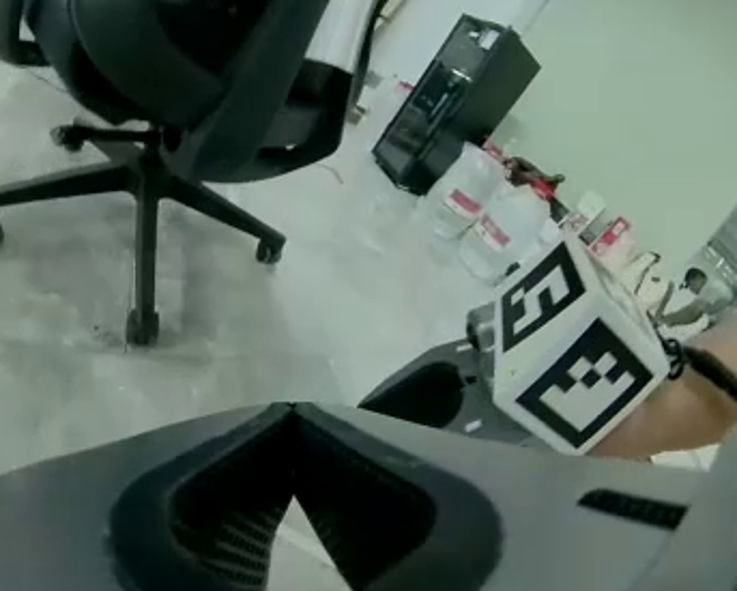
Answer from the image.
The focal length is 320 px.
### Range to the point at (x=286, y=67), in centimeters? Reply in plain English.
The point at (x=286, y=67) sits about 27.1 cm away.

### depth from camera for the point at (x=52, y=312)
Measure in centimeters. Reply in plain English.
I'd say 38.3 cm.

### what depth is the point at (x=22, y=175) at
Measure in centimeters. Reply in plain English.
Approximately 45.1 cm.

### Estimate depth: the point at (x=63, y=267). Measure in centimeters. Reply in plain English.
The point at (x=63, y=267) sits about 43.4 cm away.

